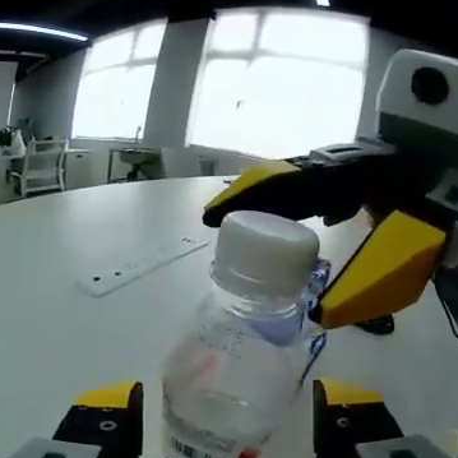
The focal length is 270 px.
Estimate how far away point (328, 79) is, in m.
1.956
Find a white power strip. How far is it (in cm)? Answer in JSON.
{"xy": [114, 274], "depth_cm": 36.6}
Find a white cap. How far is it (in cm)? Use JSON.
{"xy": [264, 251], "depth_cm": 7.1}
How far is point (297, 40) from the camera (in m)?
1.918
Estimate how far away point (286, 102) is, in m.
2.218
